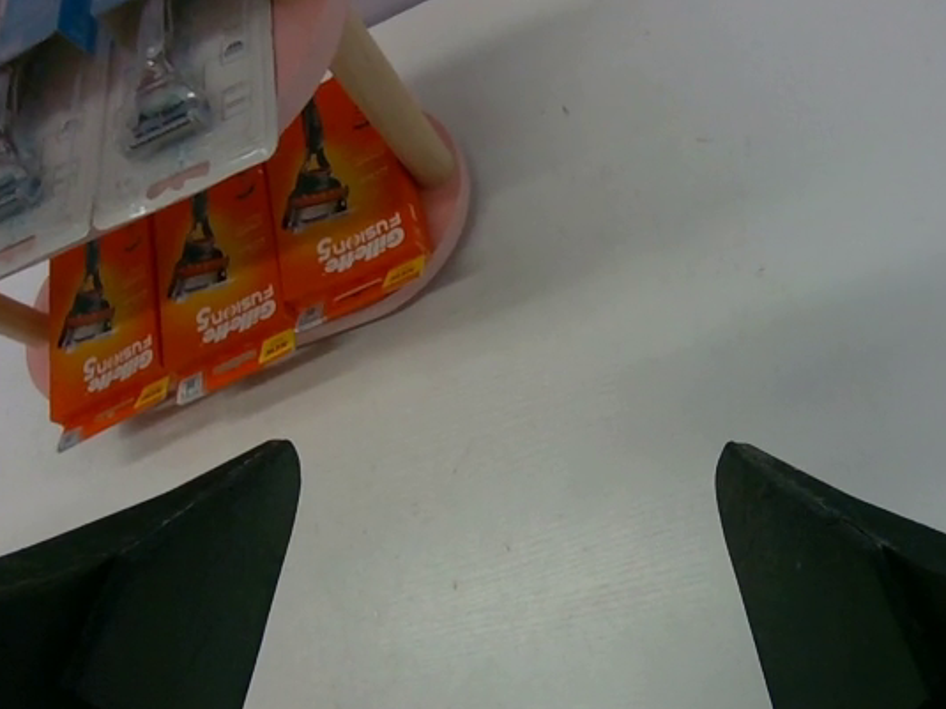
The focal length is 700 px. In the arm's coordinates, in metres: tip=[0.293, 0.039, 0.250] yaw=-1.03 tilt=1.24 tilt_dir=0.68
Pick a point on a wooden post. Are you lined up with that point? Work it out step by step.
Wooden post: at (366, 76)
Where the gripper would land if lowered vertically: (669, 546)
Offset right in the image ≈ -0.130 m
Offset up in the image ≈ 0.245 m
Image right, in the arm's axes = (cos(yaw), sin(yaw)) = (cos(-1.03), sin(-1.03)) = (0.515, -0.857)
Image up, in the arm's axes = (-sin(yaw), cos(yaw)) = (0.857, 0.515)
Move = offset right × image right + offset up × image up = -0.130 × (0.515, -0.857) + 0.245 × (0.857, 0.515) = (0.143, 0.238) m
Goal = tip + move = (0.293, 0.039) + (0.143, 0.238) = (0.436, 0.277) m
Distance to move = √(0.143² + 0.238²) = 0.278 m
Lined up (within 0.02 m)? 0.278 ≥ 0.02, so no
